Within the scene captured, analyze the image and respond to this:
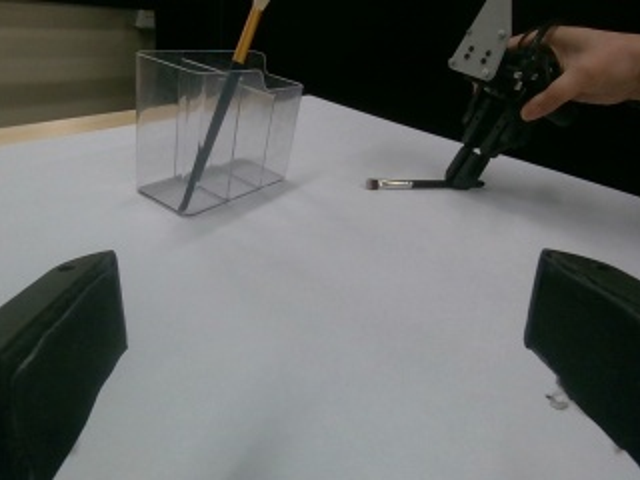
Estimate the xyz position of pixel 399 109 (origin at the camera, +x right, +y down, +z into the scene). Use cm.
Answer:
(21.8, -36.8, 124.2)

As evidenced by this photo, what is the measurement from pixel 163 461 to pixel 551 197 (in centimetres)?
49.8

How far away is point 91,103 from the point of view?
158.0cm

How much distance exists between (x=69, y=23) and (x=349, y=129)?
4.370 feet

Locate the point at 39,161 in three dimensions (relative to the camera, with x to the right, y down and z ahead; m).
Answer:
(-0.226, -0.064, 0.328)

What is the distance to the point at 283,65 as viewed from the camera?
55.47 inches

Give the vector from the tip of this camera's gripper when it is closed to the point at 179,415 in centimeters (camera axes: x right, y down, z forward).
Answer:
(-5.6, 6.4, 5.8)

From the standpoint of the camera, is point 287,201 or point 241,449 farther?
point 287,201

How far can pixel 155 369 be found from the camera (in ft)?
0.617

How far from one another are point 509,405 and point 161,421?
0.542 ft

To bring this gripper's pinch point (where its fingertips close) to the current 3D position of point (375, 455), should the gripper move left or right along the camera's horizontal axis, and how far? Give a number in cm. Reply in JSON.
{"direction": "right", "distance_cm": 2.3}

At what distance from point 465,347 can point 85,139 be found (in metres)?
0.360

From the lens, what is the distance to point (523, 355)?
26.0 centimetres

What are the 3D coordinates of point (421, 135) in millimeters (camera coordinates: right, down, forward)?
(144, -151, 640)

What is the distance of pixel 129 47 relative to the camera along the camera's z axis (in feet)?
5.341

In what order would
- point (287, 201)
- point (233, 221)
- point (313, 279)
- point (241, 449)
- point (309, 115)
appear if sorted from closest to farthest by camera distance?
point (241, 449)
point (313, 279)
point (233, 221)
point (287, 201)
point (309, 115)

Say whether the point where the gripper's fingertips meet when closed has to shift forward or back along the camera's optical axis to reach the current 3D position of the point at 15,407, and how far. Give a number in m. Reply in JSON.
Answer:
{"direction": "back", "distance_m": 0.061}

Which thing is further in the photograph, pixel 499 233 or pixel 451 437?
pixel 499 233

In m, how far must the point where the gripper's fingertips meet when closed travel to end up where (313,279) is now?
0.163

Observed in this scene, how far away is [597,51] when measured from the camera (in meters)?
0.400

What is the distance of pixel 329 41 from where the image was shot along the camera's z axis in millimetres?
1294

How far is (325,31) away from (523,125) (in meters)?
1.026

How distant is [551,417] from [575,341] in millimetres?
166

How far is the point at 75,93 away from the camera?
1.509 metres

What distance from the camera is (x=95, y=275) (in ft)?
0.246

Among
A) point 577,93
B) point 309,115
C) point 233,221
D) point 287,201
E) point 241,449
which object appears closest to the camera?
point 241,449

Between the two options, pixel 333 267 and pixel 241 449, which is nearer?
pixel 241 449
